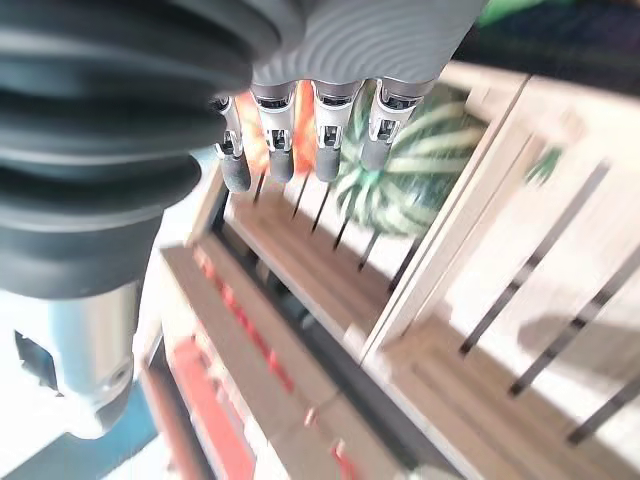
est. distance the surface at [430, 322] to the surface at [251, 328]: 31 cm
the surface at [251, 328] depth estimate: 55 cm
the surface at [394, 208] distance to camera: 45 cm
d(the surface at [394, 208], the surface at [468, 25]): 39 cm
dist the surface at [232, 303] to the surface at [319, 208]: 30 cm
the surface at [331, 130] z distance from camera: 16 cm
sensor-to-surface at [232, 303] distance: 59 cm
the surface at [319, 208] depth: 73 cm
